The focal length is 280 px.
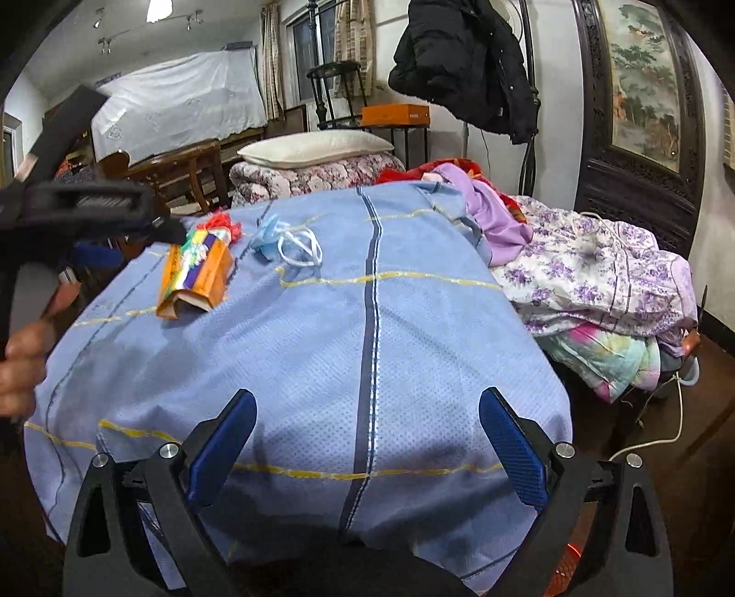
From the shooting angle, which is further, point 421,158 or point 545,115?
point 421,158

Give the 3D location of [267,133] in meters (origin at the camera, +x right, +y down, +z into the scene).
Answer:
(-1.169, -2.062, 2.620)

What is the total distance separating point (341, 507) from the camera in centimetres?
13.2

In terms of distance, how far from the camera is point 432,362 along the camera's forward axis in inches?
5.92

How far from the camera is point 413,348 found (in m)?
0.159

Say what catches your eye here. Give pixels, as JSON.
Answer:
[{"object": "black coat", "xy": [464, 60]}]

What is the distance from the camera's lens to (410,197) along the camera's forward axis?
1.308 feet

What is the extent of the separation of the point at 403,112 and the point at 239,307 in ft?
4.839

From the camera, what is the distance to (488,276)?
0.712 feet

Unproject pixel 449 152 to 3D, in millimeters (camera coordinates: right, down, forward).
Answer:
(472, -948, 1428)

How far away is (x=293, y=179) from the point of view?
0.967 m

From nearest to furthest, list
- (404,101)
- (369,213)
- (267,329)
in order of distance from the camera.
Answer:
(267,329) → (369,213) → (404,101)

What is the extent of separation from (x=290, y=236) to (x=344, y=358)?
0.134m

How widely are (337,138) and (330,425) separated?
4.288 ft

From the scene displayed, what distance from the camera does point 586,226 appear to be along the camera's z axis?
0.711 metres

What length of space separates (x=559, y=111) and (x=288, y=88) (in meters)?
2.532

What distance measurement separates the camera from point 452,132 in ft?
4.393

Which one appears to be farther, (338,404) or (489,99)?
(489,99)
